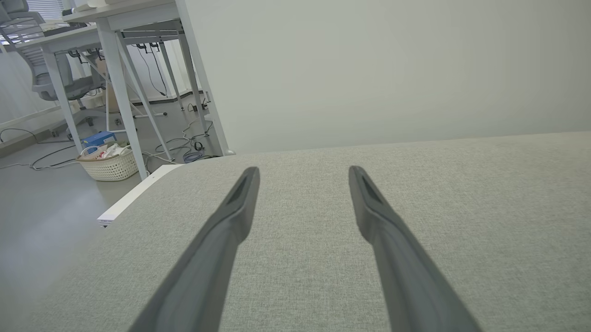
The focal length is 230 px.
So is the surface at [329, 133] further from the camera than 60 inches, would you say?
no

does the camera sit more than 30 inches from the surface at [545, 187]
no

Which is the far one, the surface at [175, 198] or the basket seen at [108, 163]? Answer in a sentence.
I think the basket seen at [108, 163].

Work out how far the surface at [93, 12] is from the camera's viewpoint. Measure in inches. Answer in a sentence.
It's about 28.7 inches away.

